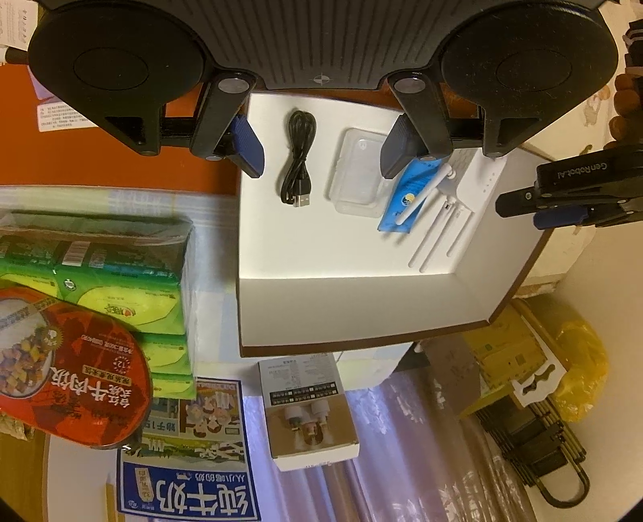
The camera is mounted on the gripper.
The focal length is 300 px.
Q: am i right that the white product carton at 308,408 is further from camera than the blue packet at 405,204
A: yes
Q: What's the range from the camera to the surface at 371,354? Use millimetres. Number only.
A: 556
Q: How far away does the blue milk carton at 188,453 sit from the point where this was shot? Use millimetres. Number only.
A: 362
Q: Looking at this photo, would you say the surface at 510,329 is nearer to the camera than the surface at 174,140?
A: no
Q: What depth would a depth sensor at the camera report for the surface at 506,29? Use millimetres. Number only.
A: 35
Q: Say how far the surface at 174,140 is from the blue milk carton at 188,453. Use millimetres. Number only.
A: 492
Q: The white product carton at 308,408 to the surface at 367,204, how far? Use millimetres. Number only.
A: 320
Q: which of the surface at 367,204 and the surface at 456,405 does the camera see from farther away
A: surface at 456,405
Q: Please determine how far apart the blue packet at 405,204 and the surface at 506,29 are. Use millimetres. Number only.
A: 322
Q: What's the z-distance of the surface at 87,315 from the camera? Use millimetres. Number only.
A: 219
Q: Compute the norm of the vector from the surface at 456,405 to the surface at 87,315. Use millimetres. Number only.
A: 1221
